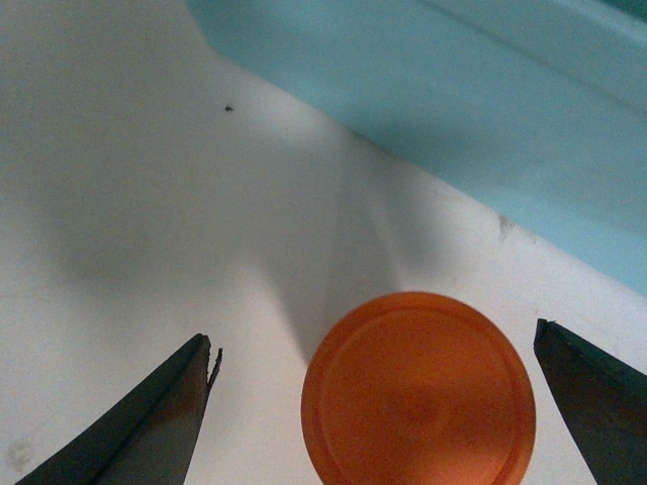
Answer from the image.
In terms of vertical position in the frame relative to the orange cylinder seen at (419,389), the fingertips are further up.
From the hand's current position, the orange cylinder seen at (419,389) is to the right.
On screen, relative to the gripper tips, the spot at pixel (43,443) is lower.
